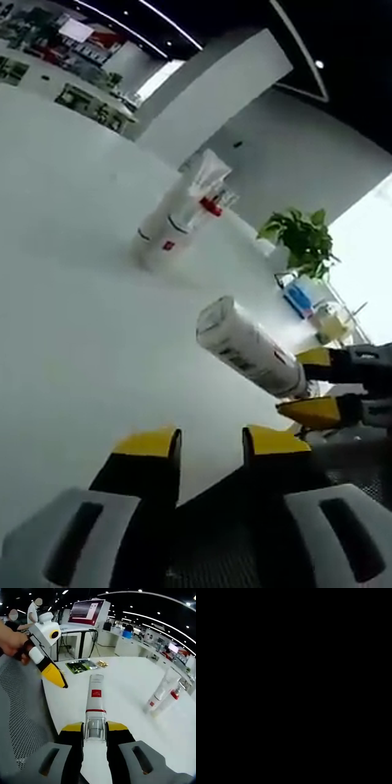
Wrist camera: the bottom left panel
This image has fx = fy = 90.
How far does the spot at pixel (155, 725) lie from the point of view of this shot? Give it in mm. Approx. 258 mm
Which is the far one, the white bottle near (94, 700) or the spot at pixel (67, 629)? The spot at pixel (67, 629)
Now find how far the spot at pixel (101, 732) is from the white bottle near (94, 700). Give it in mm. Approx. 46 mm
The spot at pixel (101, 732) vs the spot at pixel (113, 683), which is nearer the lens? The spot at pixel (101, 732)
